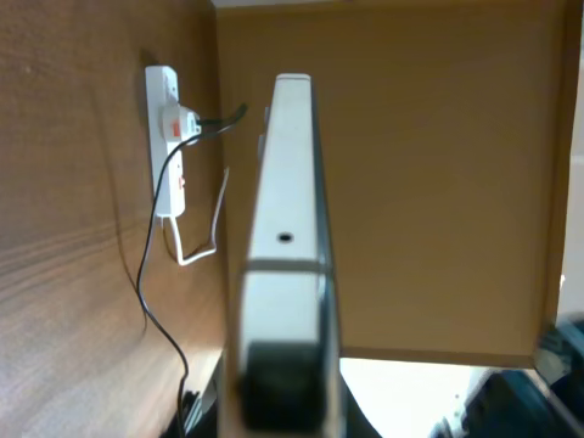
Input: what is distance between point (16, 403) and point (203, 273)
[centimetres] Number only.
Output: 47.8
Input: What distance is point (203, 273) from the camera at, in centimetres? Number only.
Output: 77.3
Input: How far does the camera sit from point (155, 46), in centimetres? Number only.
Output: 55.8
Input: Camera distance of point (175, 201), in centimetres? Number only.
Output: 56.4
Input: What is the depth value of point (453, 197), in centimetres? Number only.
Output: 87.3
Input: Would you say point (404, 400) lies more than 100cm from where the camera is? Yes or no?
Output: yes
